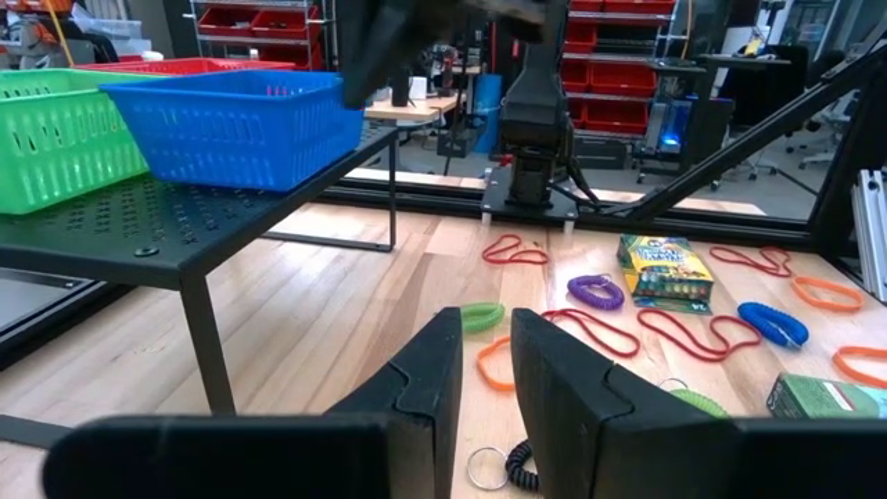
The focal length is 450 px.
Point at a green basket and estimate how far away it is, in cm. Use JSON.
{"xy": [69, 150], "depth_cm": 23.6}
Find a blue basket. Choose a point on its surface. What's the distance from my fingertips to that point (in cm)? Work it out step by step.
Where the fingertips would meet: pixel (488, 332), depth ≈ 11.0 cm
Blue basket: pixel (239, 129), depth ≈ 24.3 cm
Ahead = object depth − fingertip depth = 24.3 − 11.0 = 13.3 cm
Right of the fingertips ≈ -12.3 cm
Down from the fingertips ≈ -8.6 cm
Distance = √(ahead² + right² + down²) = √(13.3² + (-12.3)² + (-8.6)²) = 20.1 cm
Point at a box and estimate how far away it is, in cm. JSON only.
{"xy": [670, 279], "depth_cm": 43.0}
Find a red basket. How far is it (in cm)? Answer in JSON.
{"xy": [617, 78], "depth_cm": 385.6}
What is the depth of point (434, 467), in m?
0.06
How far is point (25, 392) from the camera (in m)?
0.30
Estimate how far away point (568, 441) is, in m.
0.07
